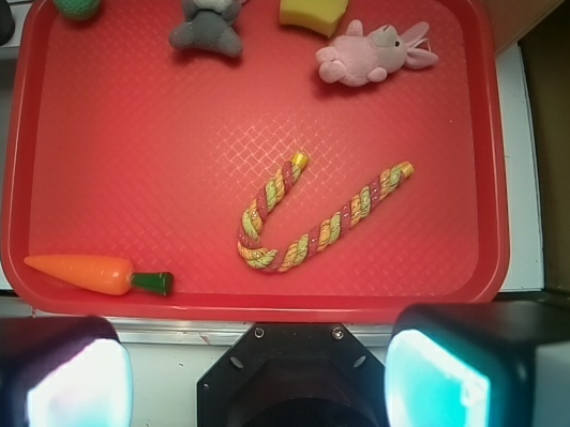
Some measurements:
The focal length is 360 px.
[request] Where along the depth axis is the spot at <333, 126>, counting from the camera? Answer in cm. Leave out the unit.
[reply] 30.3
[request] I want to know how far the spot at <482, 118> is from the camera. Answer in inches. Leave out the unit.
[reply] 12.0
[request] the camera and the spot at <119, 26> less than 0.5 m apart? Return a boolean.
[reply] True
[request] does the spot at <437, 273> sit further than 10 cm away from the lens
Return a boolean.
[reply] True
